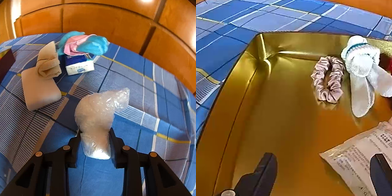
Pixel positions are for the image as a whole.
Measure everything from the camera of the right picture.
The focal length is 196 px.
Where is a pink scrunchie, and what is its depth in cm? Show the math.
Pixel: (328, 82)
Edge pixels: (312, 78), (342, 81)
Apparent size = √((342 - 312)² + (81 - 78)²) = 30 px
Physical size ≈ 4.0 cm
Distance = focal length · physical size / apparent size = 196 · 4.0 / 30 = 26.1 cm
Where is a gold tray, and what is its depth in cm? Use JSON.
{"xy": [273, 124], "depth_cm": 22.2}
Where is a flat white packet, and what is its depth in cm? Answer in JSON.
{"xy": [359, 160], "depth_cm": 17.5}
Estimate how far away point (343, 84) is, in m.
0.271
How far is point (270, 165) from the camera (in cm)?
10.0
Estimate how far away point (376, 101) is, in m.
0.258
